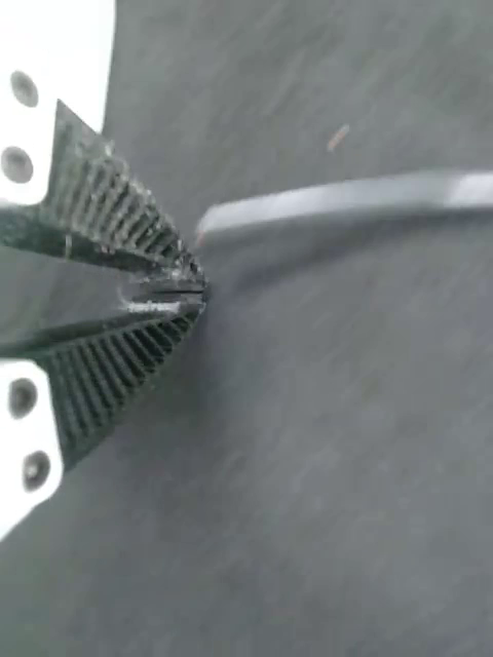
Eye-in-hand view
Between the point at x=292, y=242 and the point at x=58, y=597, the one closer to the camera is the point at x=292, y=242.
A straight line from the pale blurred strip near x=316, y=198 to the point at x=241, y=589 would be 10.5 cm long.
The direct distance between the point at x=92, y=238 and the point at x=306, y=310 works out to 5.5 cm.
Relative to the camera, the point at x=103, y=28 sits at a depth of 14.7 cm.
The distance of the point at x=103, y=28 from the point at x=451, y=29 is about 10.5 cm.
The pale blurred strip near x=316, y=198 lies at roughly 11.9 cm from the camera.
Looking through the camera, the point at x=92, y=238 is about 9.2 cm away.
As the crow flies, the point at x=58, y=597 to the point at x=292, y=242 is 13.3 cm.
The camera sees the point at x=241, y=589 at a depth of 12.3 cm.
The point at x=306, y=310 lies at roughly 11.9 cm from the camera.
